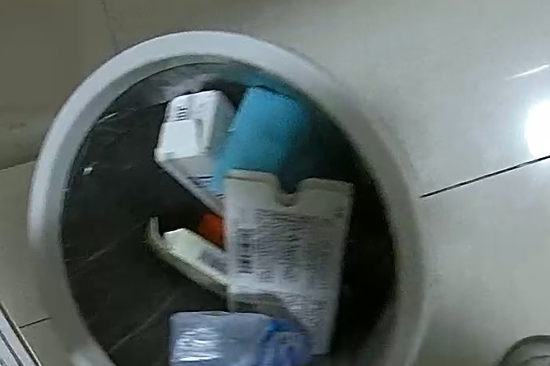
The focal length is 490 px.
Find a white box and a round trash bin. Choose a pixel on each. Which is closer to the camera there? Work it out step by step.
White box: at (197, 121), depth ≈ 28.8 cm
Round trash bin: at (113, 298), depth ≈ 35.0 cm
Compare the depths: 28.8 < 35.0
Closer: white box
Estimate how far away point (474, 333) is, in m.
0.456
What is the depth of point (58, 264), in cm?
31.8
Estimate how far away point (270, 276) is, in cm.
30.9
